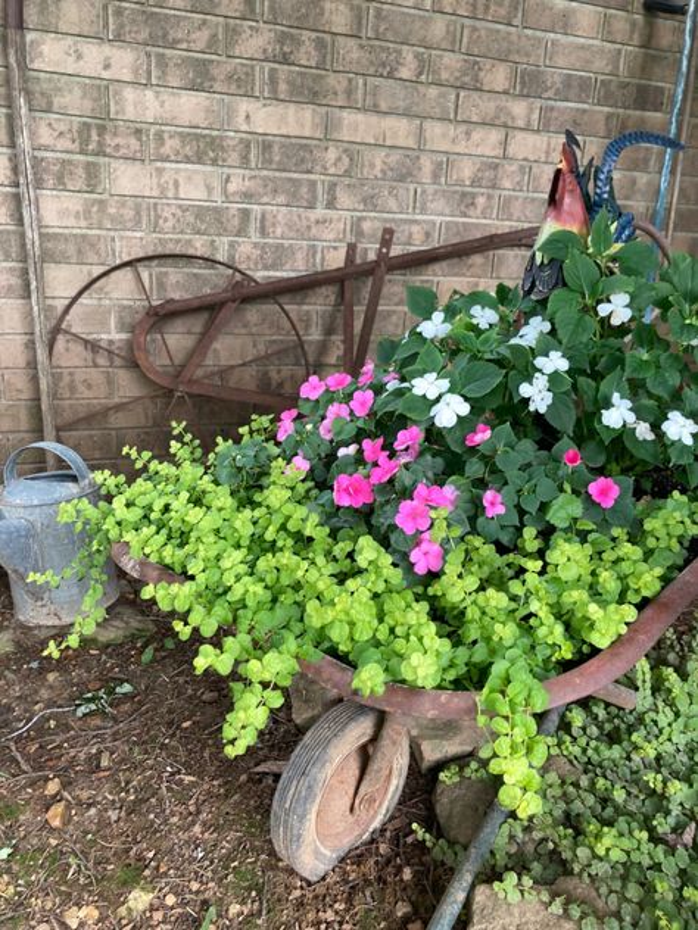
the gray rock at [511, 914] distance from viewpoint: 137 centimetres
